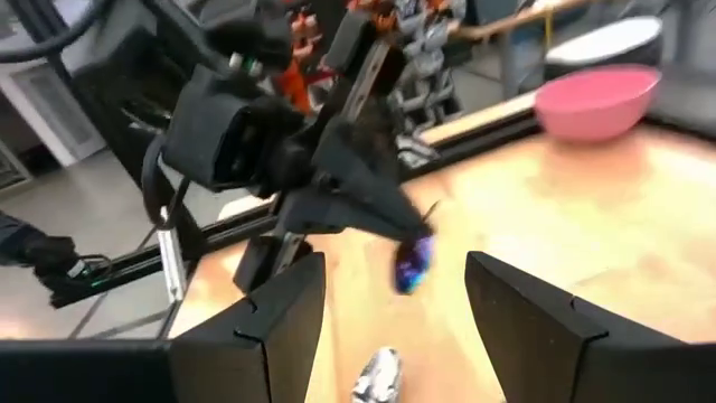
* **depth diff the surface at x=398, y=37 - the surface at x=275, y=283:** 190.5 cm
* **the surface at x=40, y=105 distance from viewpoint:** 507.4 cm
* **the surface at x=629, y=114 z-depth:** 47.4 cm
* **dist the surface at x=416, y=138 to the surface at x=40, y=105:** 651.9 cm
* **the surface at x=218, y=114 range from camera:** 17.5 cm
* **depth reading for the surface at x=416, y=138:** 63.6 cm
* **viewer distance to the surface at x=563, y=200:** 44.1 cm
